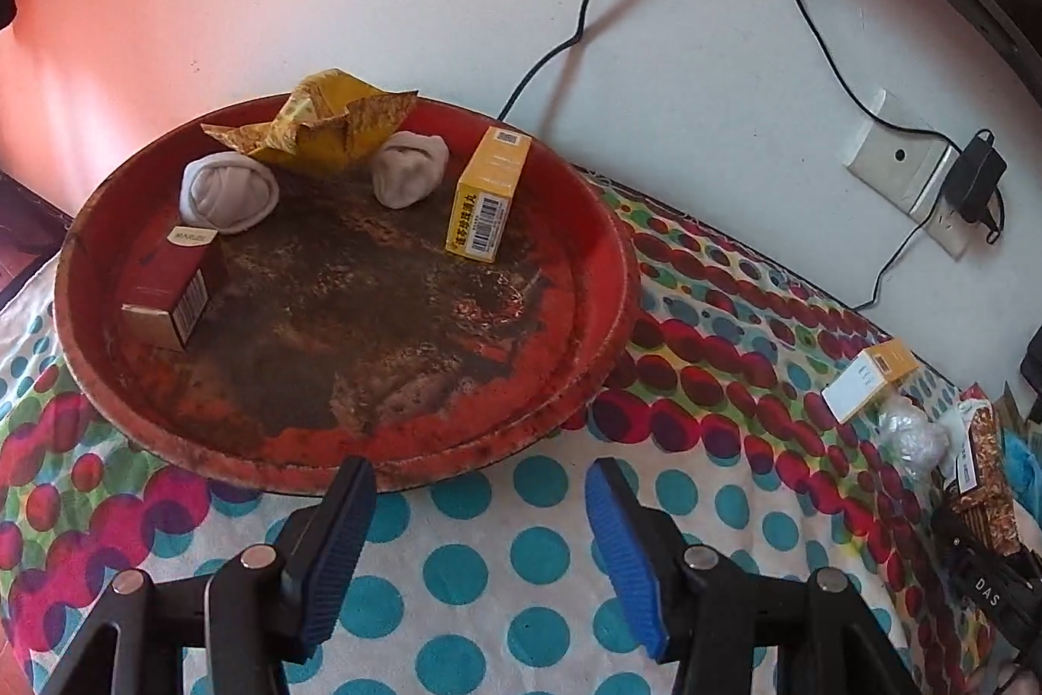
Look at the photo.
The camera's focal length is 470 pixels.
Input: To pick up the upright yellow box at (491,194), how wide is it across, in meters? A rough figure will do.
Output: 0.03 m
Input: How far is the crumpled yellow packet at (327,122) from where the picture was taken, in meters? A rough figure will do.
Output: 0.22 m
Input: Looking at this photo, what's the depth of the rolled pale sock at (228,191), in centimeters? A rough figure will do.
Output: 22 cm
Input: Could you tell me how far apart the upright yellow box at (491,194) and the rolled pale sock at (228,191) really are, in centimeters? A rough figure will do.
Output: 15 cm
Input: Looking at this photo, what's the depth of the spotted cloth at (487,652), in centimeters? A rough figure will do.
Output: 14 cm
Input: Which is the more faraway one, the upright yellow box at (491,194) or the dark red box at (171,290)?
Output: the upright yellow box
